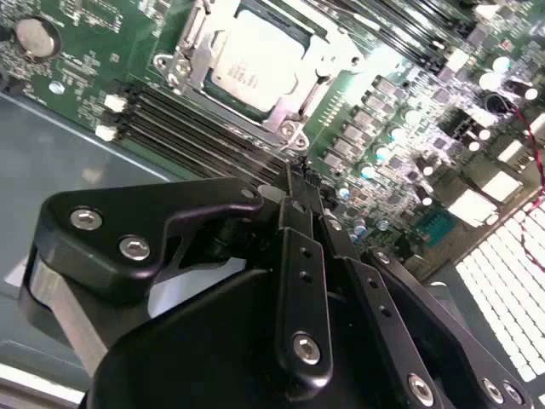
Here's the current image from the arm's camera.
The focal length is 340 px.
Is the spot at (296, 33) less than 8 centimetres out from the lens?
no
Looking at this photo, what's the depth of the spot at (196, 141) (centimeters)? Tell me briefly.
Roughly 21.5 centimetres from the viewpoint.
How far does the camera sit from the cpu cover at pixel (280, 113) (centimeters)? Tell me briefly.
Maybe 20.3 centimetres.
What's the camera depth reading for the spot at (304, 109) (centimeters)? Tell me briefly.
About 20.1 centimetres from the camera.
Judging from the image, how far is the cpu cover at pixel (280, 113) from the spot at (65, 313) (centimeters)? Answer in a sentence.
That's roughly 16.2 centimetres.
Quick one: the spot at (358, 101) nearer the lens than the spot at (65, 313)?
no
